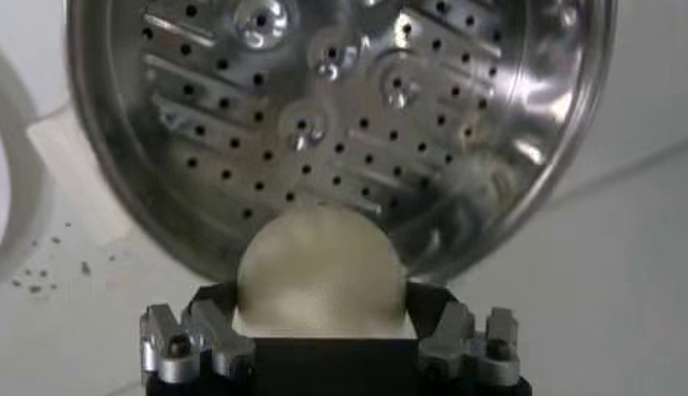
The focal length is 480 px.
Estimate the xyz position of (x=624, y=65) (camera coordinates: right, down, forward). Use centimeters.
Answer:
(29.0, -13.9, 52.3)

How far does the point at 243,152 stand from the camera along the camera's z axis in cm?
31.4

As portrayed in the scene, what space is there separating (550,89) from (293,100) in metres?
0.16

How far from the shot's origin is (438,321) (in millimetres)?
186

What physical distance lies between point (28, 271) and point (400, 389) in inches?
17.79

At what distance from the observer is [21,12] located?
367mm

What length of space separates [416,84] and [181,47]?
15.4 centimetres

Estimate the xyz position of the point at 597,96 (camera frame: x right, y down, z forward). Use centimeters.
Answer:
(14.3, -5.8, 28.4)

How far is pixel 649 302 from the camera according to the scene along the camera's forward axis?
662 mm

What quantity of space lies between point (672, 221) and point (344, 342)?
59.8cm

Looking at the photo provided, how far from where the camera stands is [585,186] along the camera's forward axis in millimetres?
573

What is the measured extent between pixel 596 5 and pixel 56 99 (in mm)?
412

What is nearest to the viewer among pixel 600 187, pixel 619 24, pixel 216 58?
pixel 216 58

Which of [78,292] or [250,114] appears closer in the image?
[250,114]

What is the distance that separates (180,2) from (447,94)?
18.2 cm

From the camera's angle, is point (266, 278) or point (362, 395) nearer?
point (362, 395)

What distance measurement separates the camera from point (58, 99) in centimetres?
39.9

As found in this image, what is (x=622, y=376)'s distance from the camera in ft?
2.32

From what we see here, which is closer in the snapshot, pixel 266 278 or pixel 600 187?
pixel 266 278

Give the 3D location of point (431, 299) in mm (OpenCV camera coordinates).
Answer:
(36, 42, 209)

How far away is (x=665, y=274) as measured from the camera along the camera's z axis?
2.136 ft

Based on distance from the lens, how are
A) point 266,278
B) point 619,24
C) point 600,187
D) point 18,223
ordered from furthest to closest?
point 600,187 → point 619,24 → point 18,223 → point 266,278

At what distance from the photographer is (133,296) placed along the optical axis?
490 millimetres
